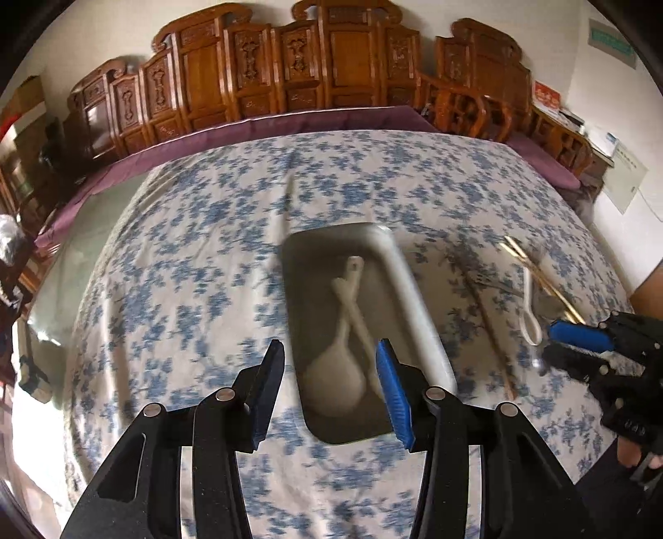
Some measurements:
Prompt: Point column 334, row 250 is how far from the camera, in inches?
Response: roughly 11.4 inches

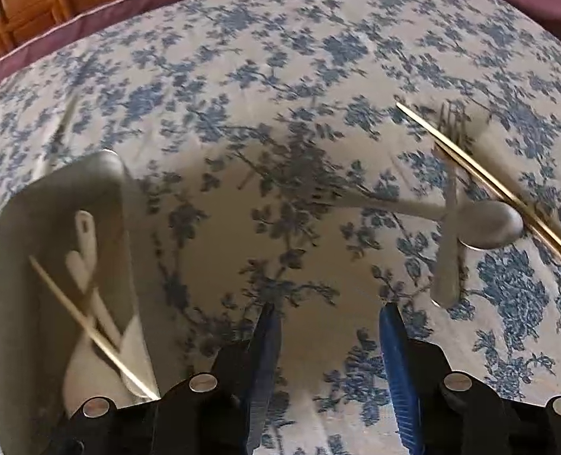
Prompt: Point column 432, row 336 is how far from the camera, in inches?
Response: roughly 7.7 inches

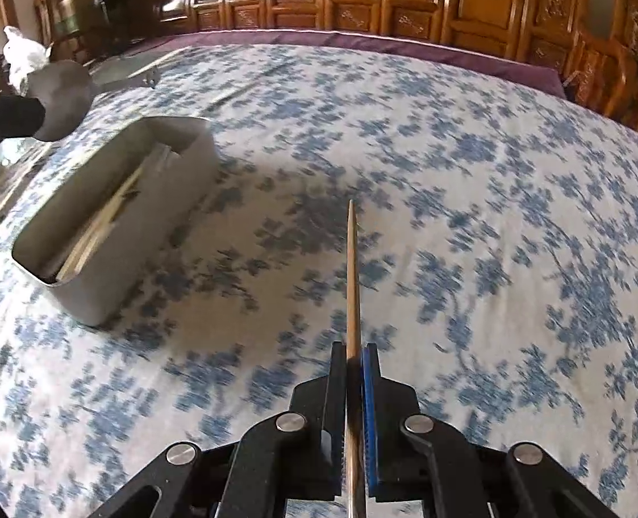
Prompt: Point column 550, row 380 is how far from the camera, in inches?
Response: roughly 7.0 inches

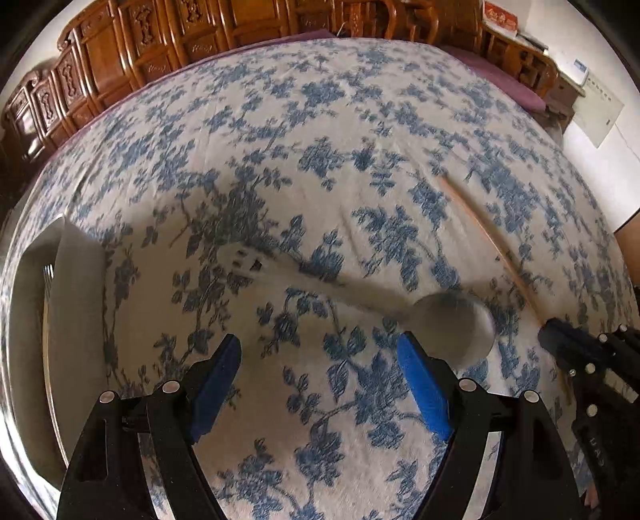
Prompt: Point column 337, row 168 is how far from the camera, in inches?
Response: roughly 6.6 inches

